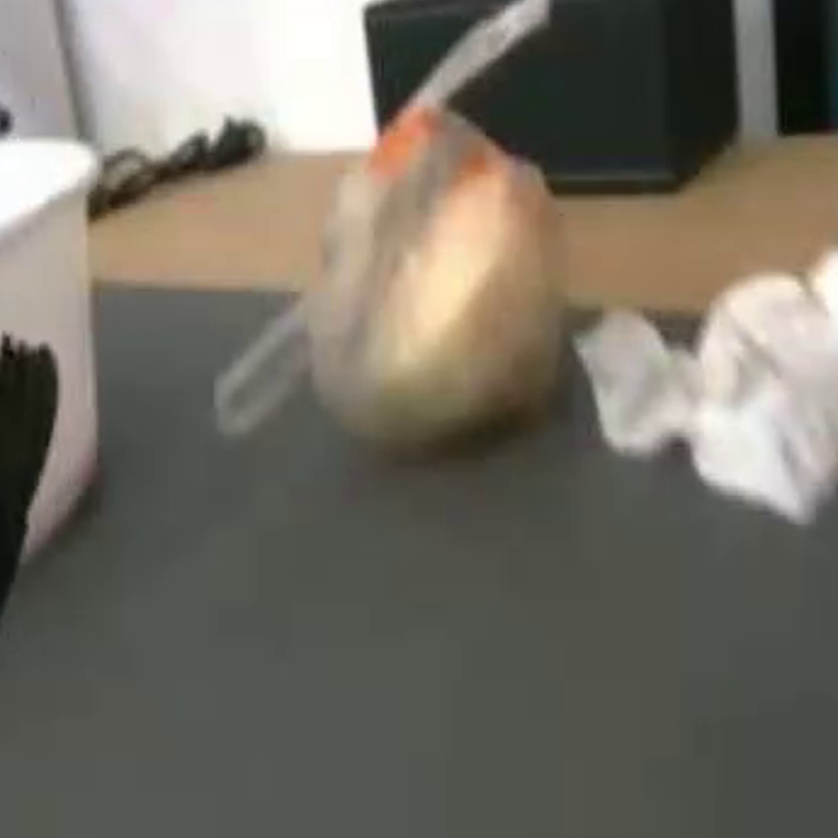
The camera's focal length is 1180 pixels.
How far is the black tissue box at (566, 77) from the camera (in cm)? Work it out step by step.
Physical size ≈ 22.6 cm
Edge pixels: (375, 100), (734, 58)
Apparent size = √((734 - 375)² + (100 - 58)²) = 361 px
Distance = focal length · physical size / apparent size = 1180 · 22.6 / 361 = 73.9 cm
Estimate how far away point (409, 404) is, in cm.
41.9
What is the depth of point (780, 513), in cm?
35.7
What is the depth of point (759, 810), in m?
0.26
